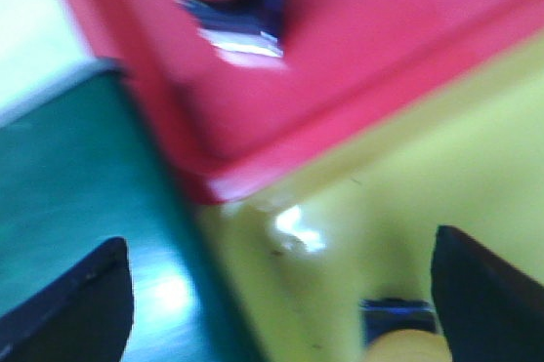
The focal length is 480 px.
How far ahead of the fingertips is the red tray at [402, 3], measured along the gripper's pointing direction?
Roughly 6.1 in

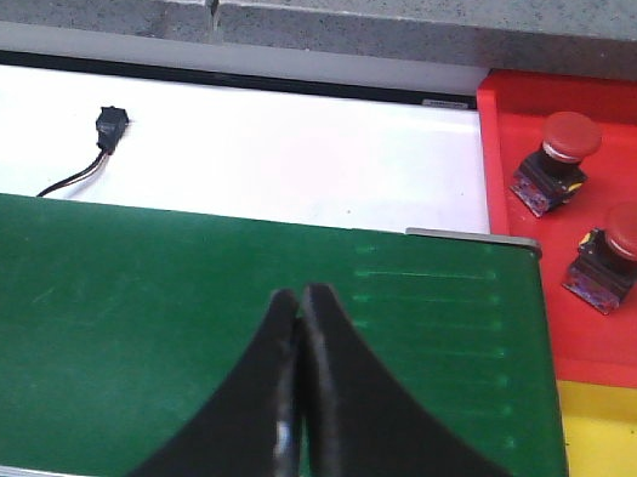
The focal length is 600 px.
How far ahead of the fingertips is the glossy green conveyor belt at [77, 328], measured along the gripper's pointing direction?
Roughly 6.7 in

